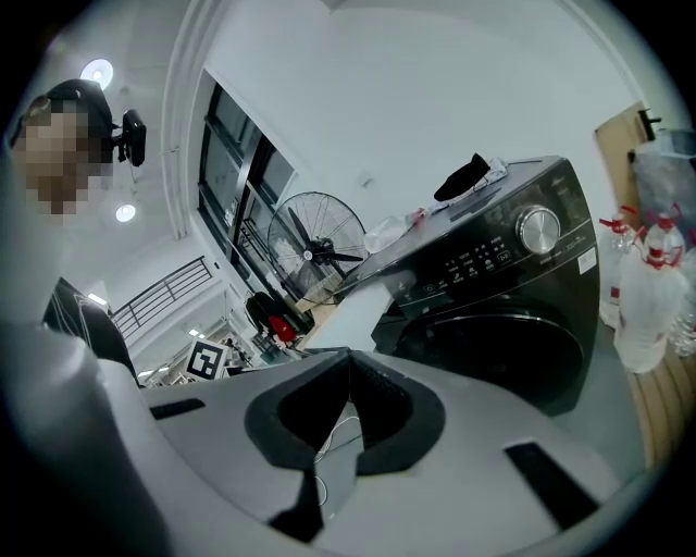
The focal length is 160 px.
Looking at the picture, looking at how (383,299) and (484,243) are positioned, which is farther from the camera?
(383,299)

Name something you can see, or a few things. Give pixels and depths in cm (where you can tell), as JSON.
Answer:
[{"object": "drawer", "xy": [364, 301], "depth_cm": 38.3}, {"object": "control knob", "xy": [538, 230]}]

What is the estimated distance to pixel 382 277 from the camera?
13.54 inches

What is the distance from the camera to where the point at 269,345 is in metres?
3.693

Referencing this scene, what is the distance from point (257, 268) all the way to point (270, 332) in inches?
57.50

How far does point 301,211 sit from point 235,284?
3927 millimetres

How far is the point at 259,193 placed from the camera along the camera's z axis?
6.806ft

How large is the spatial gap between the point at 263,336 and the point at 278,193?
303.2cm

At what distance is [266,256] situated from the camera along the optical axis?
2.841 meters

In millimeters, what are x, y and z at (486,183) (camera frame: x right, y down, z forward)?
(308, -198, 276)

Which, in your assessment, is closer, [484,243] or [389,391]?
[389,391]

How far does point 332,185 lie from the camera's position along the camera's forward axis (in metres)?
1.140

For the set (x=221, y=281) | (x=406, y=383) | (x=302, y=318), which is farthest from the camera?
(x=221, y=281)

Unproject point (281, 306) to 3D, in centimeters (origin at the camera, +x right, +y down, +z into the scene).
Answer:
(-150.6, 76.2, 345.4)

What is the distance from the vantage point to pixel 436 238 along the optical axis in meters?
0.246

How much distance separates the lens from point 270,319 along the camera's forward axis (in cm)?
317.8

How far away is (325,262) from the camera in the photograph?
1157 millimetres

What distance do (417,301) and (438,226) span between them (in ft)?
0.516
